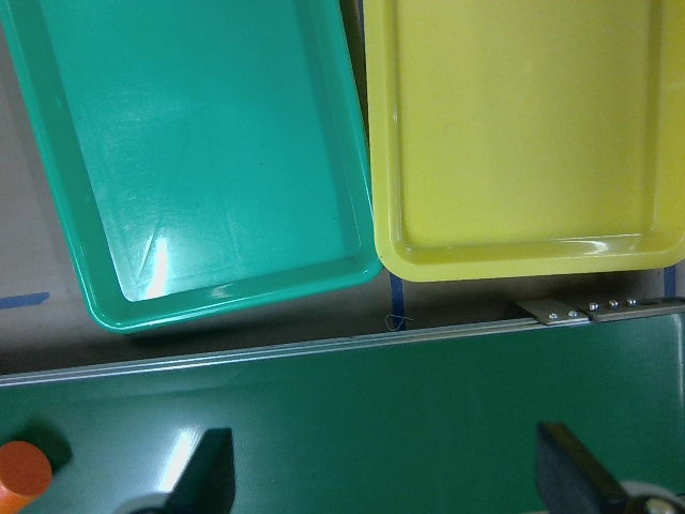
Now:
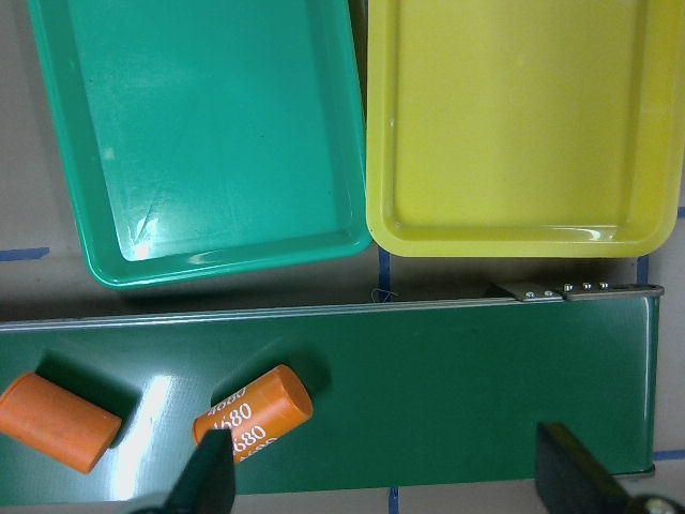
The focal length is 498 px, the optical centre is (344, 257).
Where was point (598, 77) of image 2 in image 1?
[613, 79]
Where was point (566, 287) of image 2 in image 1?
[591, 306]
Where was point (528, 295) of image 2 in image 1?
[551, 316]
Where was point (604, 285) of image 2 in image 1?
[631, 302]
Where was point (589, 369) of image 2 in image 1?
[620, 392]
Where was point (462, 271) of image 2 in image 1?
[479, 291]
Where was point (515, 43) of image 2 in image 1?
[522, 49]
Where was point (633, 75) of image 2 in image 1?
[649, 74]
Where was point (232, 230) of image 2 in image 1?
[236, 263]
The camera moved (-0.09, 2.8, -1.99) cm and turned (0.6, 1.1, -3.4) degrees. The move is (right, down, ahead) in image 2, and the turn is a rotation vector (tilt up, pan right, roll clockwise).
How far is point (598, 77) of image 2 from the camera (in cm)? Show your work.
Same point in image 1: (613, 79)
Lens distortion: small
Without the rotation = (613, 79) rotated by (-0.6, -1.1, 3.4) degrees = (610, 102)
Disparity in y = 102 - 77 = 25 px
Pixels from centre = 102 - 257 = -155 px
Depth = (focal length × move down - pixels from centre × move ahead) / disparity = (498 × 2.8 - (-155) × (-1.99)) / 25 = (1394.4 - 308.45) / 25 = 1085.95 / 25 = 43.4 cm
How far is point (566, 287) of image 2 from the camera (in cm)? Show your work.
Same point in image 1: (591, 306)
Lens distortion: small
Without the rotation = (591, 306) rotated by (-0.6, -1.1, 3.4) degrees = (576, 325)
Disparity in y = 325 - 287 = 38 px
Pixels from centre = 325 - 257 = 68 px
Depth = (focal length × move down - pixels from centre × move ahead) / disparity = (498 × 2.8 - 68 × (-1.99)) / 38 = (1394.4 - (-135.32)) / 38 = 1529.72 / 38 = 40.3 cm
